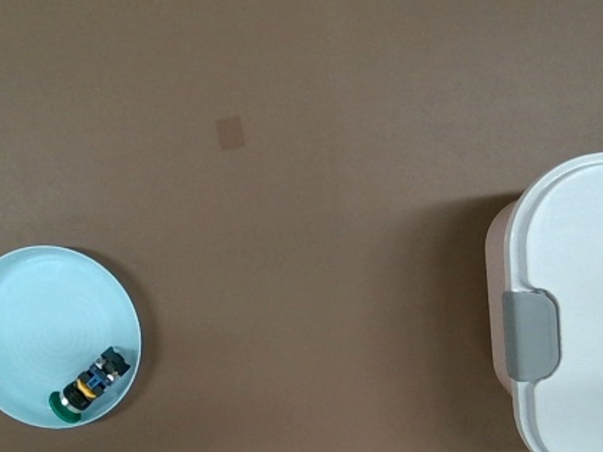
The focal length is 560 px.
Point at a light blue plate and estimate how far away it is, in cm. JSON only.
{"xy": [45, 307], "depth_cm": 56.0}
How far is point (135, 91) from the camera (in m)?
0.525
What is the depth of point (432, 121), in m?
0.516
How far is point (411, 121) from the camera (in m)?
0.517
